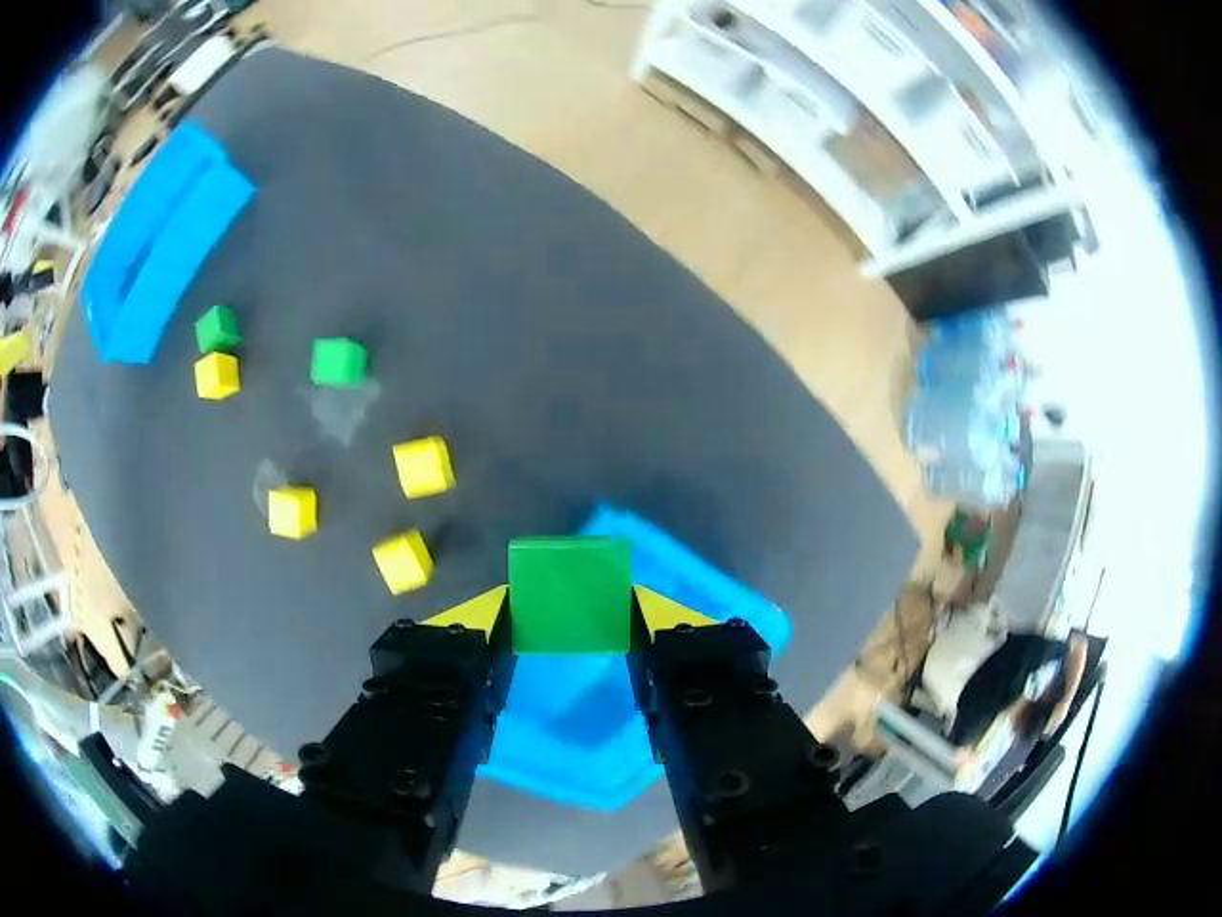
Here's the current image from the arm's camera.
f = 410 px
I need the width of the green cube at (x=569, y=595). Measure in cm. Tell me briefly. The physical width of the green cube at (x=569, y=595) comes out to 3.3 cm.
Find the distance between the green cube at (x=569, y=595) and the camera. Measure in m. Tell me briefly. From the lens, the green cube at (x=569, y=595) is about 0.103 m away.
